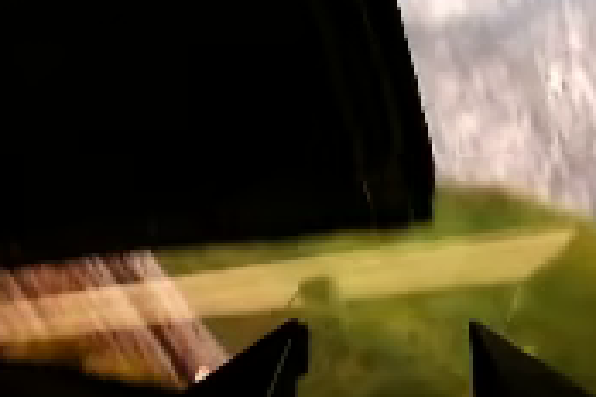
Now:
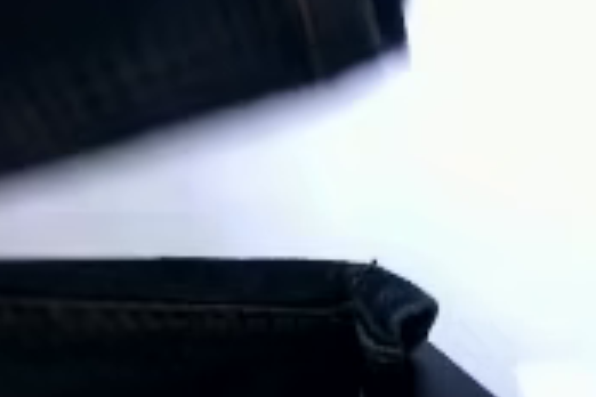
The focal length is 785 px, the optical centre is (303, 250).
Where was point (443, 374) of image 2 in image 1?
on the gripper
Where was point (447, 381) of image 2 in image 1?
on the gripper
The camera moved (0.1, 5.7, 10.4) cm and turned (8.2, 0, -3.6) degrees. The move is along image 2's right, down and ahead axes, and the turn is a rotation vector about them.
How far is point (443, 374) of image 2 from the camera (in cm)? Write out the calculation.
Match in image 1: it moves with the camera, so can't triangulate
Depth by eye ~ 13.5 cm
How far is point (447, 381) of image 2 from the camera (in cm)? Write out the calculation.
Match in image 1: it moves with the camera, so can't triangulate
Depth by eye ~ 13.1 cm
